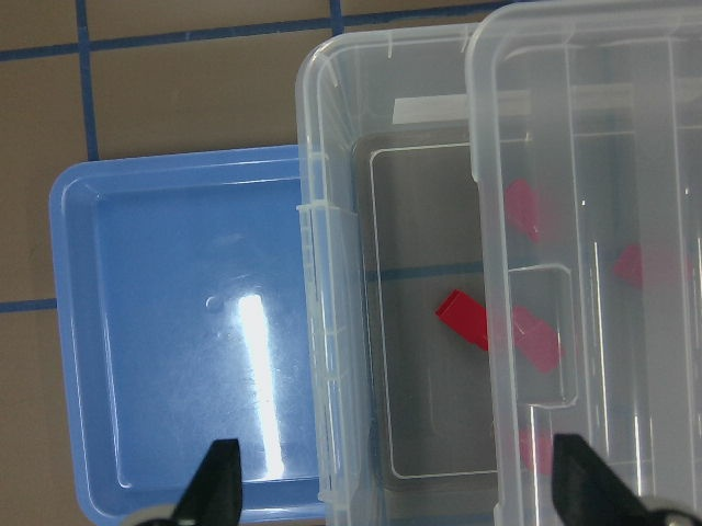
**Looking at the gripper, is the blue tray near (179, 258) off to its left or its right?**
Left

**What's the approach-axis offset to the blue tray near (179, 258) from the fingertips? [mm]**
Roughly 323mm

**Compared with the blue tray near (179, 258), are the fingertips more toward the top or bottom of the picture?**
Bottom

